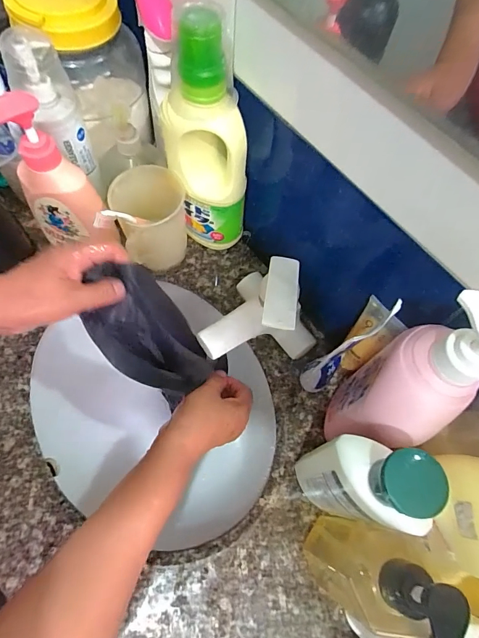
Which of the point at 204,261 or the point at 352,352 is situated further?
the point at 204,261

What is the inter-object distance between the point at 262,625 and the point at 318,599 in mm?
62

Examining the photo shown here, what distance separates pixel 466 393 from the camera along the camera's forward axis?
0.858 ft

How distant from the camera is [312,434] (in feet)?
1.460

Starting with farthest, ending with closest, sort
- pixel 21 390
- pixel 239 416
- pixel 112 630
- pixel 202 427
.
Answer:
pixel 21 390
pixel 239 416
pixel 202 427
pixel 112 630

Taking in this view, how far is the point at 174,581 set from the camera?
14.74 inches

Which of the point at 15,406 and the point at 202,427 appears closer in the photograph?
the point at 202,427

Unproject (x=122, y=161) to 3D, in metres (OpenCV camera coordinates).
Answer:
(-0.157, -0.212, 0.497)

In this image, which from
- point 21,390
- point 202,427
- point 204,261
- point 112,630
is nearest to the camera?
point 112,630

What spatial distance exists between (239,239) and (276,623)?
45.5 cm

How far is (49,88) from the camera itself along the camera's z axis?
0.393 m

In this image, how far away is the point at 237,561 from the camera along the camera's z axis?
1.265ft

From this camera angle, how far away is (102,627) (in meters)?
0.247

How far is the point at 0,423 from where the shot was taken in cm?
42.6

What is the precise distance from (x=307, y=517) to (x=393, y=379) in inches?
8.53

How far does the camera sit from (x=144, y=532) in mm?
295

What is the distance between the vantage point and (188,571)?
379 mm

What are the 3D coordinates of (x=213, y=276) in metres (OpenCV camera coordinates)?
(-0.037, -0.060, 0.528)

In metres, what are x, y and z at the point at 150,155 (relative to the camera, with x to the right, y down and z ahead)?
(-0.120, -0.222, 0.503)

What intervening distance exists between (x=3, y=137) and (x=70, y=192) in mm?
157

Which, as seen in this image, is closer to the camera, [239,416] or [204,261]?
[239,416]

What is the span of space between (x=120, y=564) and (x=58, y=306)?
207 mm

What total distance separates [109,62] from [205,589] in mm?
591
